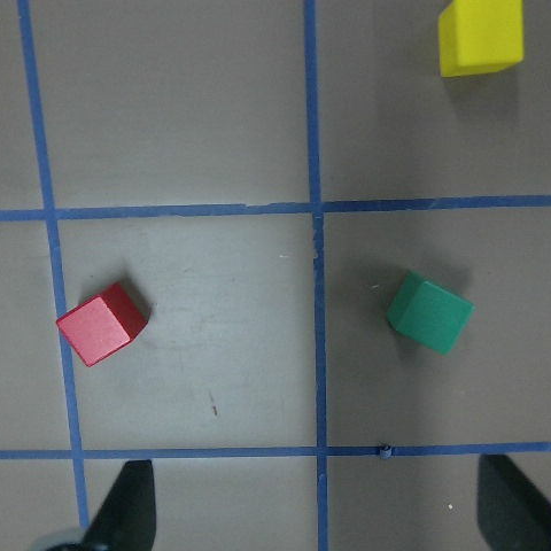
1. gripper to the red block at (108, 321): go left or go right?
left
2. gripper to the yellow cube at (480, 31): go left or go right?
right
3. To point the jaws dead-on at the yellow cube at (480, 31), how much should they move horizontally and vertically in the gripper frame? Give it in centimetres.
14.2 right and 21.3 up
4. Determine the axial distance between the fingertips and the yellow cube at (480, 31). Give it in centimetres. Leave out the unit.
26.4
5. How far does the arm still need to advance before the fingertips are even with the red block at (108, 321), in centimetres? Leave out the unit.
28.3
